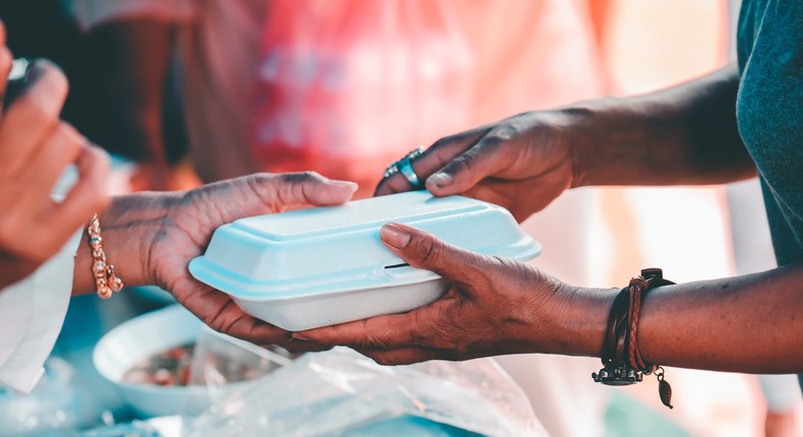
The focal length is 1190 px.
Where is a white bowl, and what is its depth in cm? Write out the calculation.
Position in the image: (147, 346)
Edge pixels: (117, 327), (204, 409)
Apparent span = sqrt((204 - 117)**2 + (409 - 327)**2) = 120 px
True span ~ 7.7 cm
Distance = focal length * true span / apparent span = 1190 * 7.7 / 120 = 76.4 cm
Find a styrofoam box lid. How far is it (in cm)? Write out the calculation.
Position in the image: (348, 246)
Edge pixels: (189, 267), (515, 222)
Apparent span = sqrt((515 - 189)**2 + (267 - 222)**2) = 329 px
True span ~ 17.6 cm
Distance = focal length * true span / apparent span = 1190 * 17.6 / 329 = 63.7 cm
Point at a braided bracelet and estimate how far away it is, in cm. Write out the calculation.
Position in the image: (627, 338)
Edge pixels: (627, 384), (641, 270)
Apparent span = sqrt((641 - 627)**2 + (384 - 270)**2) = 115 px
True span ~ 6.0 cm
Distance = focal length * true span / apparent span = 1190 * 6.0 / 115 = 62.1 cm
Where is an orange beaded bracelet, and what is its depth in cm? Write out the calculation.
Position in the image: (101, 262)
Edge pixels: (93, 215), (110, 297)
Apparent span = sqrt((110 - 93)**2 + (297 - 215)**2) = 84 px
True span ~ 4.9 cm
Distance = focal length * true span / apparent span = 1190 * 4.9 / 84 = 69.4 cm
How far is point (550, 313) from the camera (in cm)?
62.9
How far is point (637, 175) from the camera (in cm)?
76.5
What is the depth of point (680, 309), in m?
0.611
